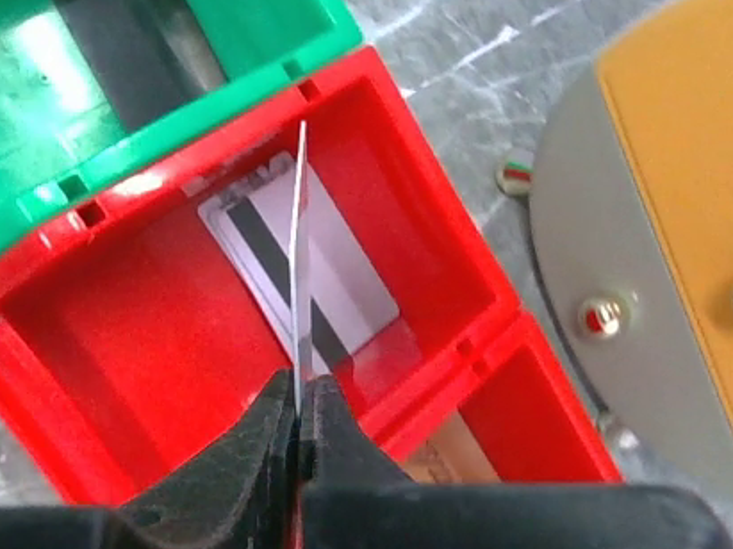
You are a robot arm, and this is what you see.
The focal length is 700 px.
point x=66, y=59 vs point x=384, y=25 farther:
point x=384, y=25
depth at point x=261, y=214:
31.3 cm
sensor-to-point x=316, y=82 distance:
25.1 cm
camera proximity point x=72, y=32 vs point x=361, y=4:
point x=72, y=32
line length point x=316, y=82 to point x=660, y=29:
13.1 cm
